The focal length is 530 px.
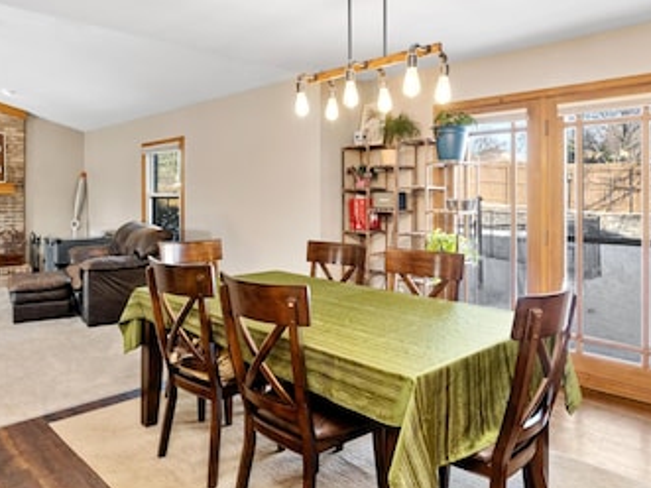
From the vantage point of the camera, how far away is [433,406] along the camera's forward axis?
1.68 m

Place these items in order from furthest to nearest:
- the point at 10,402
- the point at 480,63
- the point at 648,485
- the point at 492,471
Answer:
the point at 480,63 > the point at 10,402 > the point at 648,485 > the point at 492,471

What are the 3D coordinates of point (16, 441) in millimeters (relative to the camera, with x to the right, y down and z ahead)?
(-1647, 1037, 2814)

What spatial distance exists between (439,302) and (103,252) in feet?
16.8

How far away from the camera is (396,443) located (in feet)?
5.47

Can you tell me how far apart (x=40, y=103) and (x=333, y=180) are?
16.4ft

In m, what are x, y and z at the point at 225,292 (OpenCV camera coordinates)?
(-0.38, 0.17, 1.98)

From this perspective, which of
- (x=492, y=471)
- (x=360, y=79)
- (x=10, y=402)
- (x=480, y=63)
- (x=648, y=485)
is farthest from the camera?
(x=360, y=79)

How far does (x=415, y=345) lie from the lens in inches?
77.6

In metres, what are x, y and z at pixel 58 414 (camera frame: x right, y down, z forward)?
(-1.61, 1.00, 3.16)

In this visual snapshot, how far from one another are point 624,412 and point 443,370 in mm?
2236

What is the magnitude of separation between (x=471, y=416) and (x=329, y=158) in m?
3.14

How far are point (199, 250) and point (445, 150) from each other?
1.90 meters

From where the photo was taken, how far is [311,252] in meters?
3.62

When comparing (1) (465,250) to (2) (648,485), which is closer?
(2) (648,485)

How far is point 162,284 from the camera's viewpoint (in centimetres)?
236

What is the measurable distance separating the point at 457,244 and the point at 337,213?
126 centimetres

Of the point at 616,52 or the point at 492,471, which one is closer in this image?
the point at 492,471

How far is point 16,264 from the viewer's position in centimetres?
775

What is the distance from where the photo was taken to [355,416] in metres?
2.08

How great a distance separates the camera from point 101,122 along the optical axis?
7.84 m

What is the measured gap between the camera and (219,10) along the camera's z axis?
3.09 m

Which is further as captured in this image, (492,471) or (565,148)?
(565,148)
